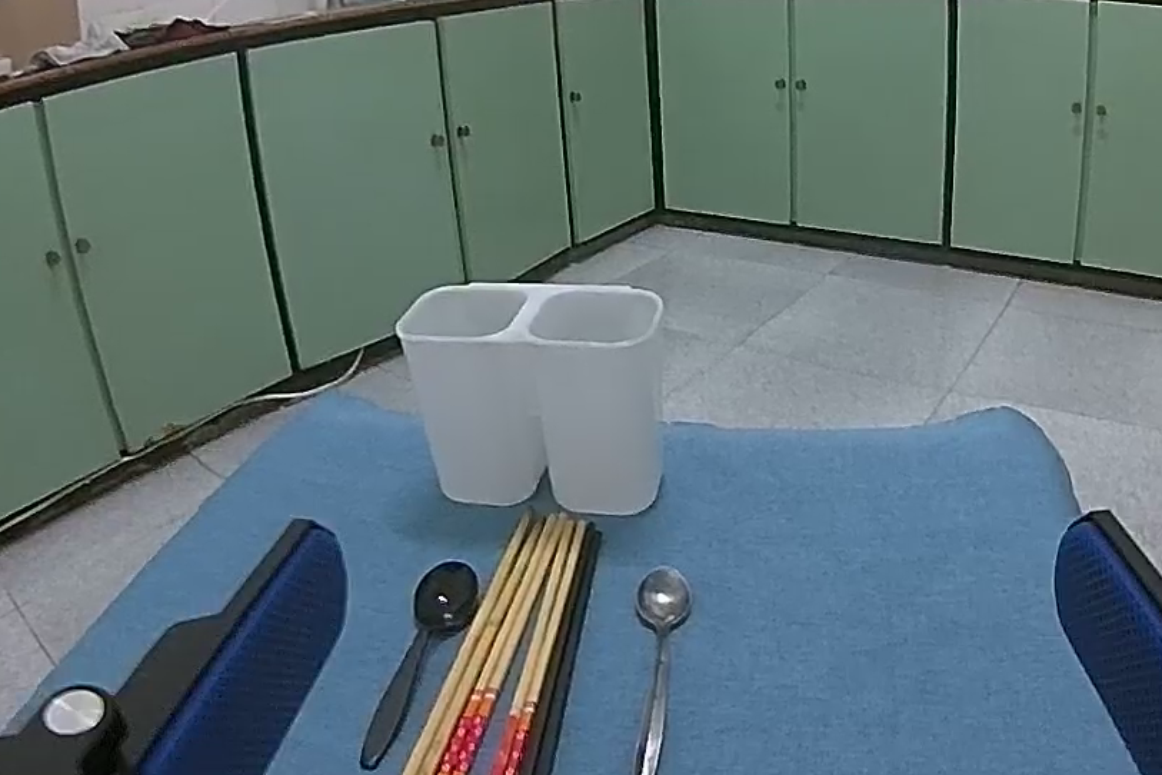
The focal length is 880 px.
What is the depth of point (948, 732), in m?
0.338
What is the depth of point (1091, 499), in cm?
129.6
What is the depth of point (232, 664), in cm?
7.8
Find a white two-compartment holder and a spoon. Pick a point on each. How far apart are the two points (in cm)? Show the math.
White two-compartment holder: at (530, 378), depth ≈ 48.2 cm
Spoon: at (452, 591), depth ≈ 43.1 cm
Difference in the image plane ≈ 11.6 cm
Depth difference = 48.2 − 43.1 = 5.1 cm
Total distance = √(difference in the image plane² + depth difference²) = √(11.6² + 5.1²) = 12.7 cm
